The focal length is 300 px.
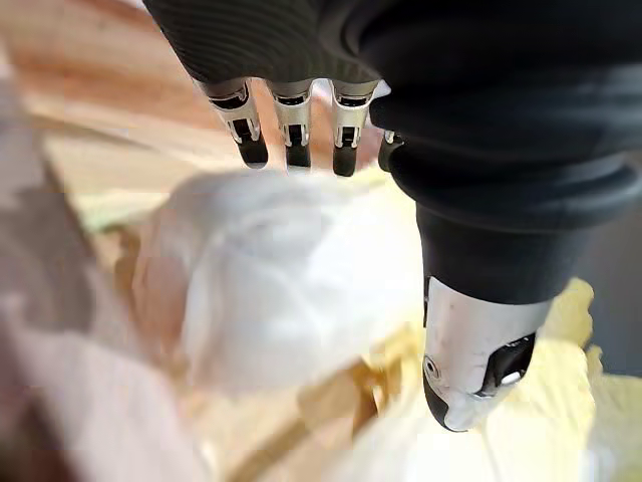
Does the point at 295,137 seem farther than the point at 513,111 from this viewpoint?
Yes

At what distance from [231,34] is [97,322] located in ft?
0.384

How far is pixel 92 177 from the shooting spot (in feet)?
0.623

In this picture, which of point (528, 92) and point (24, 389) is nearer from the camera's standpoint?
point (528, 92)

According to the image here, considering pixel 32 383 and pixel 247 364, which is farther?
pixel 247 364

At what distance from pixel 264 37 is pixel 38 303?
120 mm

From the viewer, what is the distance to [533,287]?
0.212 feet

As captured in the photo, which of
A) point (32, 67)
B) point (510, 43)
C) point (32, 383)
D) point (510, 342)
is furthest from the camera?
point (32, 67)

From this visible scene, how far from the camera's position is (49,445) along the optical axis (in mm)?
98

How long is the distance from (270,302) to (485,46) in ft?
0.407

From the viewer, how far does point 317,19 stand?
6.1cm

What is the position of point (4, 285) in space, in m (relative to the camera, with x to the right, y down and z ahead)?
(-0.113, 0.012, 0.105)

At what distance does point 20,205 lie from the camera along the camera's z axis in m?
0.118

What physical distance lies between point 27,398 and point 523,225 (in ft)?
0.496

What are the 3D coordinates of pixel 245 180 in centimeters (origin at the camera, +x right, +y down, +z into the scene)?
(-4.4, -3.7, 16.0)

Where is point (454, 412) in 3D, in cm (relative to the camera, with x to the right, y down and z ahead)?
(3.7, 4.8, 8.9)

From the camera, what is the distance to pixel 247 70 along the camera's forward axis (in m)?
0.088

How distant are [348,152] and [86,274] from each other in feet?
0.432

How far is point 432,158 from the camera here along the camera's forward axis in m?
0.058

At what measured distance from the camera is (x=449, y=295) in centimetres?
7.5

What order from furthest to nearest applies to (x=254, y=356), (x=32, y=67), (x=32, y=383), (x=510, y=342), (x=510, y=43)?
1. (x=32, y=67)
2. (x=254, y=356)
3. (x=32, y=383)
4. (x=510, y=342)
5. (x=510, y=43)

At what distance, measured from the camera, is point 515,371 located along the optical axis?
0.078m
